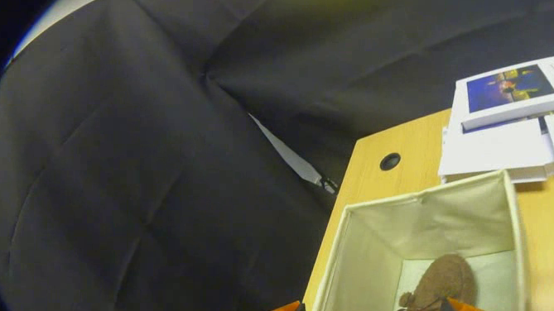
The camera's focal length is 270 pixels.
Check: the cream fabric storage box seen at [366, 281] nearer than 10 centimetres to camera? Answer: No
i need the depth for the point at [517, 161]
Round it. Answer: 25 centimetres
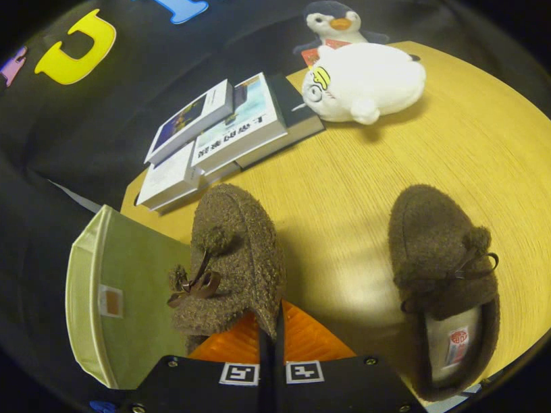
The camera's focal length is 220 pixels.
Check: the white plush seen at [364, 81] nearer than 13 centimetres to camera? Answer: No
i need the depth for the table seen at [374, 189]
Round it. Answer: 24 centimetres
